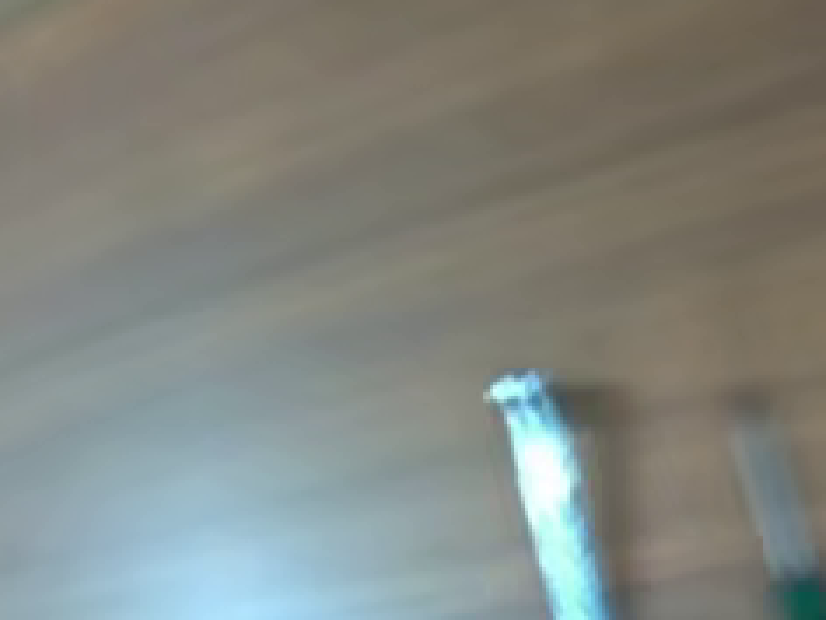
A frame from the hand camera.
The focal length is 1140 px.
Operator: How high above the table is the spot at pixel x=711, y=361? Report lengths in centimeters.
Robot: 0.0 centimeters.
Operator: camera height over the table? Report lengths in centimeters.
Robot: 35.6 centimeters.
